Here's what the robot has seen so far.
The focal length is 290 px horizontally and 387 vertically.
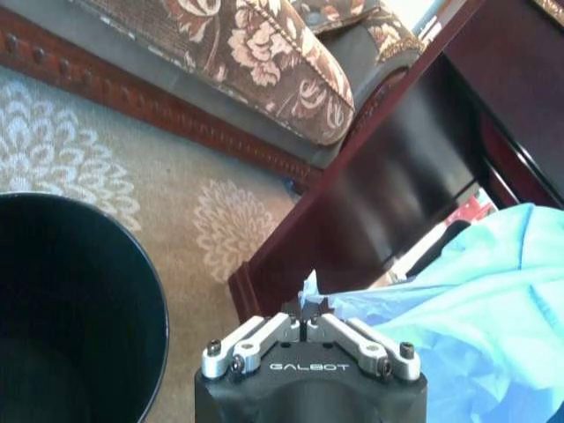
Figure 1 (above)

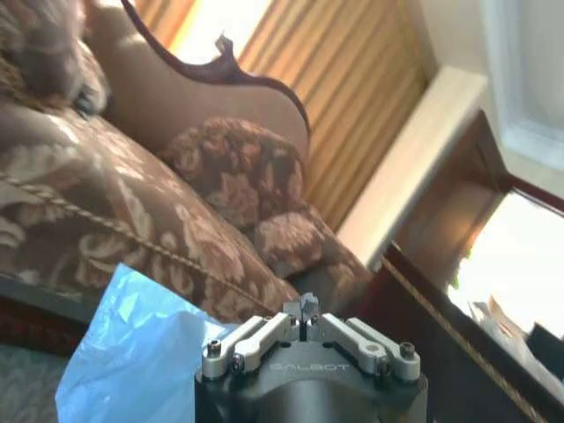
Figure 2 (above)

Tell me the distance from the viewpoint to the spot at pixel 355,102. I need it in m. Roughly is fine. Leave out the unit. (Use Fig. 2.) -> 2.92
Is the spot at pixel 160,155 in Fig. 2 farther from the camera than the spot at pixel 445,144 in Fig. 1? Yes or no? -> yes
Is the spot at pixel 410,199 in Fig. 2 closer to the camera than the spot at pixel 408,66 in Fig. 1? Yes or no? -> no
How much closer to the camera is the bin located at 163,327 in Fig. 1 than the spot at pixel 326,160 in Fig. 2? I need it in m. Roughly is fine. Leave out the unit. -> 2.71
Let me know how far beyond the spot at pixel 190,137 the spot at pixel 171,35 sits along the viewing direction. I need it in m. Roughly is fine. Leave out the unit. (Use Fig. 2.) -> 0.53
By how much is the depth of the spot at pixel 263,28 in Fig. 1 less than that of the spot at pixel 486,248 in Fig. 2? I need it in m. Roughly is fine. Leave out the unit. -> 1.99
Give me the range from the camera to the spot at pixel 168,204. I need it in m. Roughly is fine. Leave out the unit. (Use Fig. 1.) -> 0.78
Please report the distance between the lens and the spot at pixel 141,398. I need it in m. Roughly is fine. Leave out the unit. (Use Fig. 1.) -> 0.33
